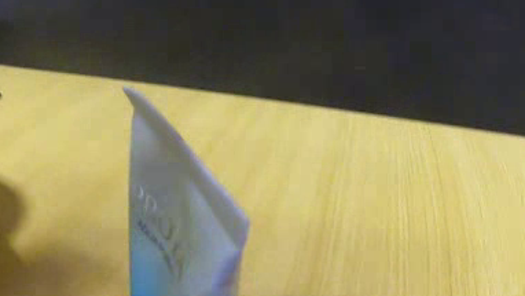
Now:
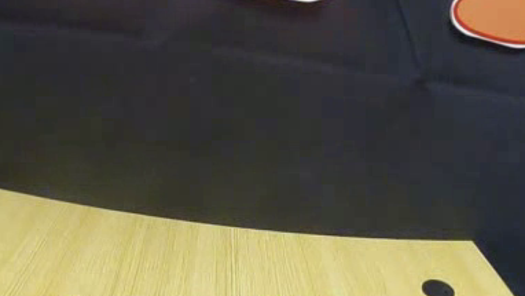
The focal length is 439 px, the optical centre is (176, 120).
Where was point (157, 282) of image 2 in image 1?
[257, 157]
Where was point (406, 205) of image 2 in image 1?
out of view
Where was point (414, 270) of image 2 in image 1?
out of view
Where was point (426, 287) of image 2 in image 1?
out of view
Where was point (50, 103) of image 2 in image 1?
out of view
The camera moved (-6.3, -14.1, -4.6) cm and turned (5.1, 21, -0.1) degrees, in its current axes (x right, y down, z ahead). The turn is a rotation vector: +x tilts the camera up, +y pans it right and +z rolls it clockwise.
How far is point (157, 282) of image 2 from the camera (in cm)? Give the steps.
In image 1: (257, 157)
Lens distortion: too large to triangulate
Depth ~ 51.4 cm
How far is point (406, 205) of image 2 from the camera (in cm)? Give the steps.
In image 1: out of view, so can't triangulate
Depth ~ 56.9 cm
